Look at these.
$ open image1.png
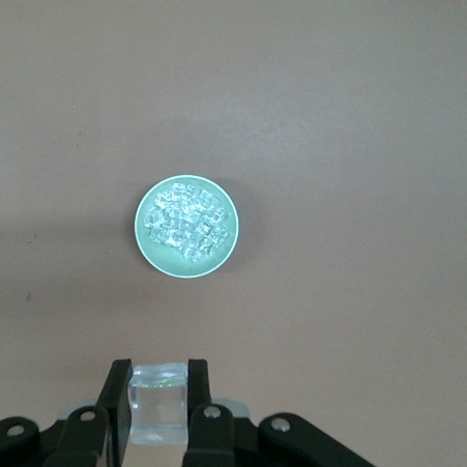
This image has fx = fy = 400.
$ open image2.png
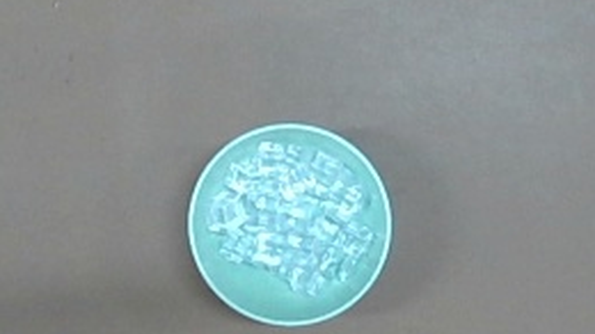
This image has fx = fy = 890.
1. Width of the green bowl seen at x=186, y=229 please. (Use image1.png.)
138 mm
